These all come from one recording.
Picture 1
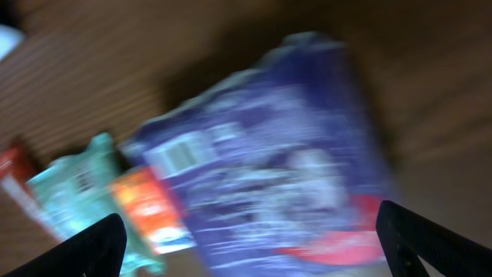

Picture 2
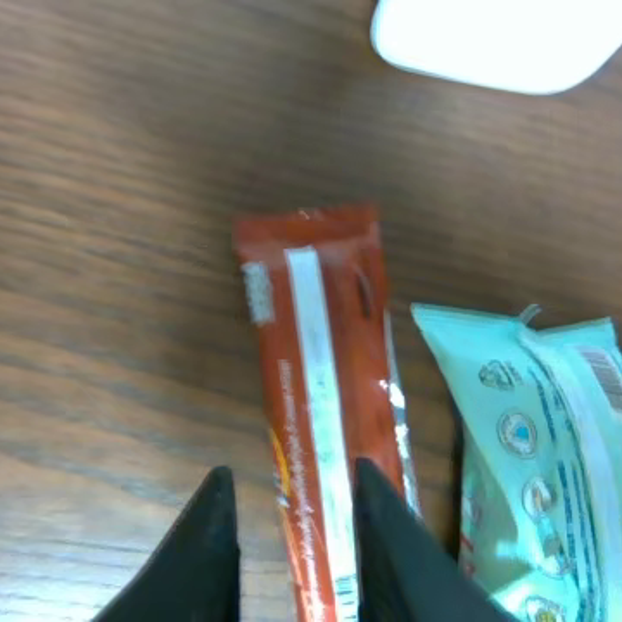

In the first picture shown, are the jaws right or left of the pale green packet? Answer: Right
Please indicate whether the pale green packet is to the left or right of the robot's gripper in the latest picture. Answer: Right
